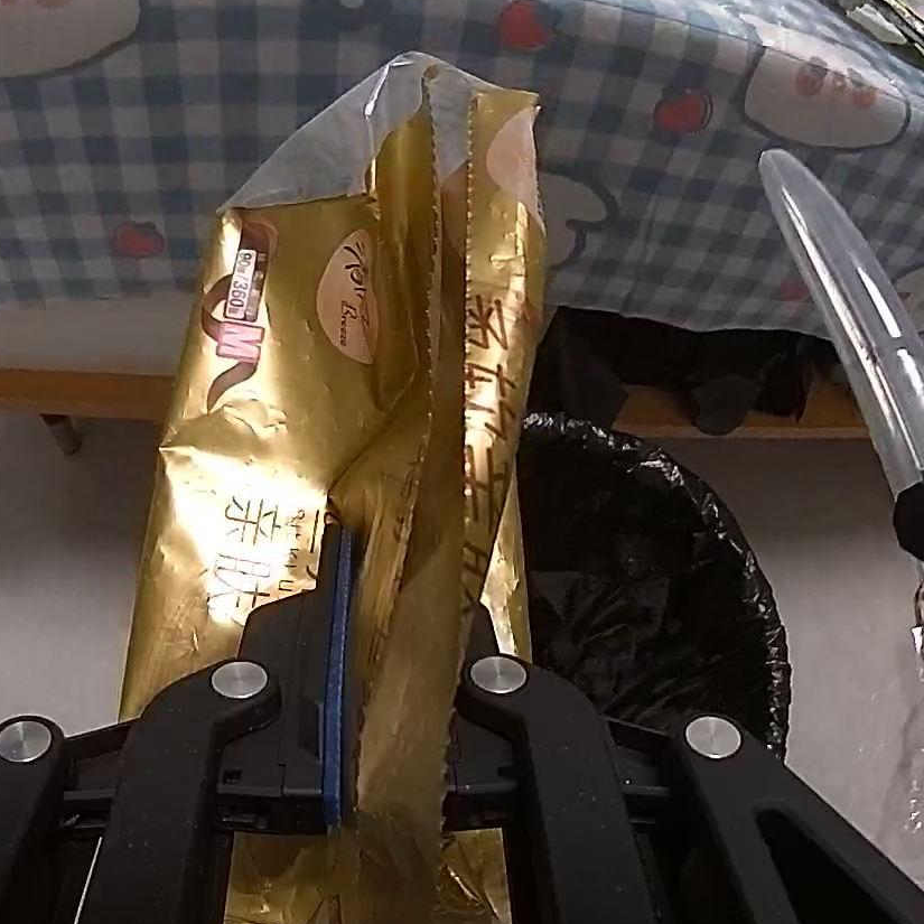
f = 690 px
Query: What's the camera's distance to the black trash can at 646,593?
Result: approx. 35.9 cm
